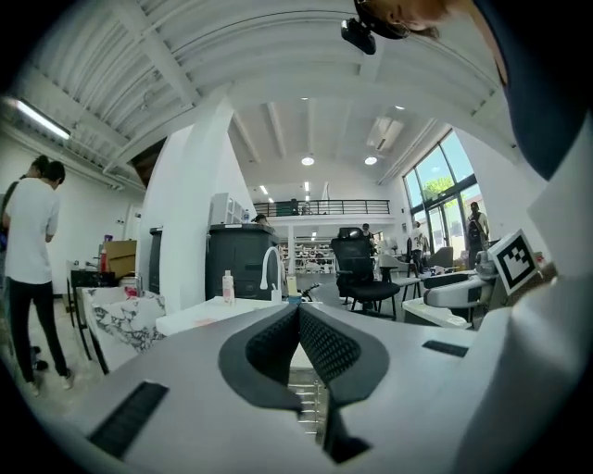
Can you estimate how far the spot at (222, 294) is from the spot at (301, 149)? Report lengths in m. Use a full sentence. Measured in 3D, the distance from the spot at (301, 149) to the spot at (222, 294) is 6.59 m.
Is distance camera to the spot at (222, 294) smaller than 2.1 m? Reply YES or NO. YES.
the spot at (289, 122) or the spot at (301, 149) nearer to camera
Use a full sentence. Comparing how far the spot at (289, 122) and the spot at (301, 149) are from the camera, the nearer is the spot at (289, 122).
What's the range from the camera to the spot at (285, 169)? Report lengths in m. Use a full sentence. The spot at (285, 169) lies at roughly 6.23 m from the camera.
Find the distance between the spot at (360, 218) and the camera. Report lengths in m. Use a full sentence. From where the picture was taken, the spot at (360, 218) is about 5.85 m away.
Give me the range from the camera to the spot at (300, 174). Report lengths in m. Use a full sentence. The spot at (300, 174) is at a depth of 6.21 m.
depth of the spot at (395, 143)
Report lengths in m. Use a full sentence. The range from the camera to the spot at (395, 143) is 4.43 m.
